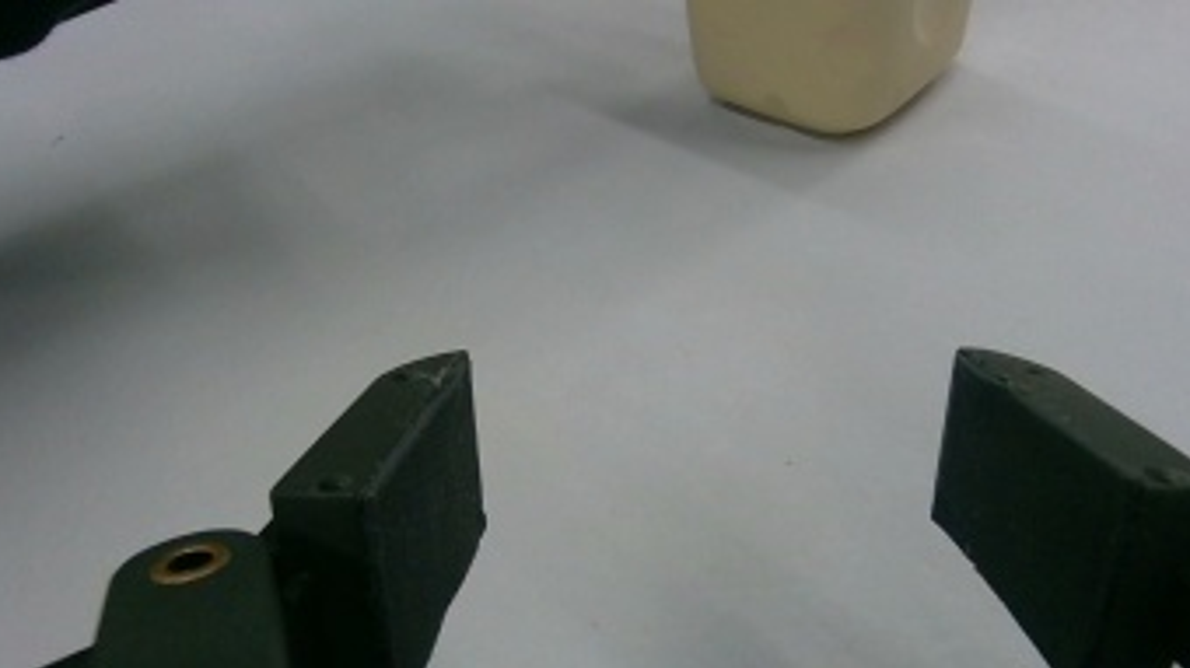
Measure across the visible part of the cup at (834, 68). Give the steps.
Actual size ≈ 8.9 cm
Edge pixels: (698, 68), (946, 68)
Size in pixels = 946 − 698 = 248 px
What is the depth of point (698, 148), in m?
0.279
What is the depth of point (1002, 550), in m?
0.093
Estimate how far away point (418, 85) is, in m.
0.342
